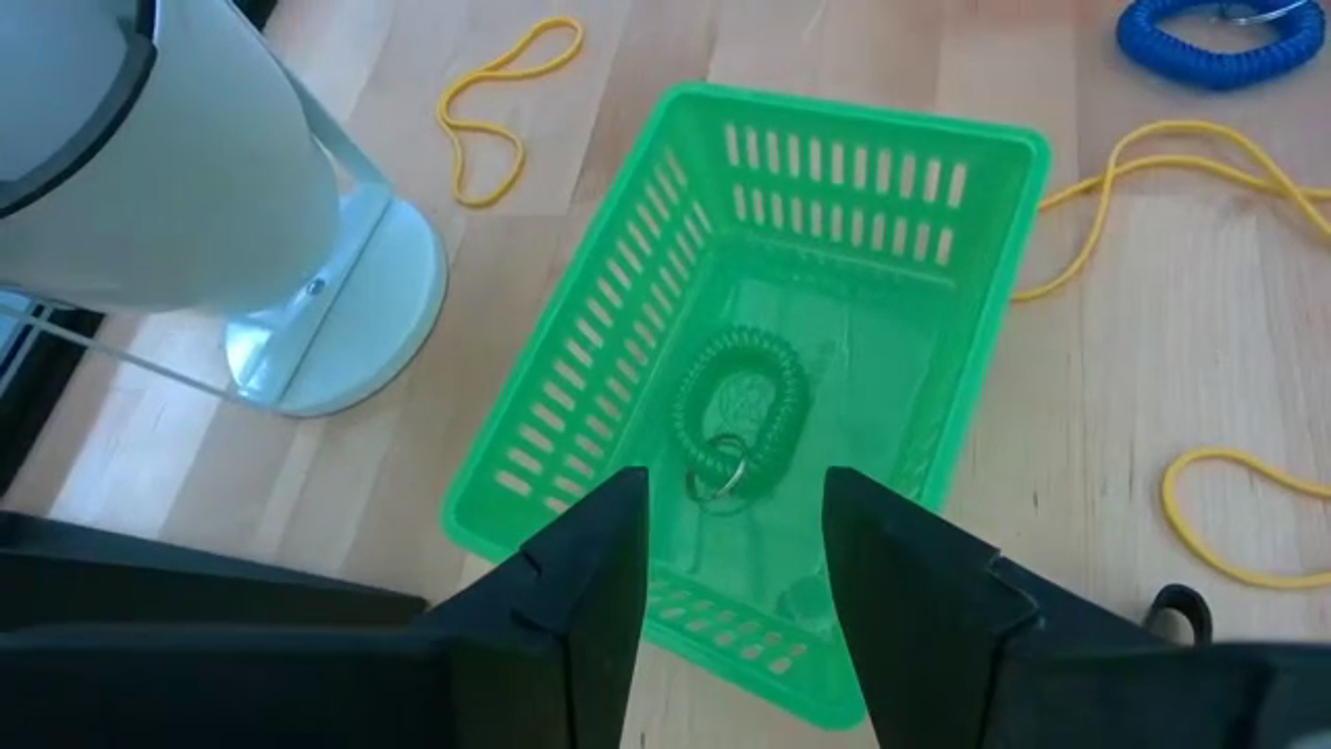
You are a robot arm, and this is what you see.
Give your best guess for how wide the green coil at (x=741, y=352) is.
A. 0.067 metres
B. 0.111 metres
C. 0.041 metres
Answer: C
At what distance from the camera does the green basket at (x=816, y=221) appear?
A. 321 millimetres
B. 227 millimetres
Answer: B
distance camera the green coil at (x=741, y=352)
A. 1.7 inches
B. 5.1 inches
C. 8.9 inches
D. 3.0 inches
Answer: C
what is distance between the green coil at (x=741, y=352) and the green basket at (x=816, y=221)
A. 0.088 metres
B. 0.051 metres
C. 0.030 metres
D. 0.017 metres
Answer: B
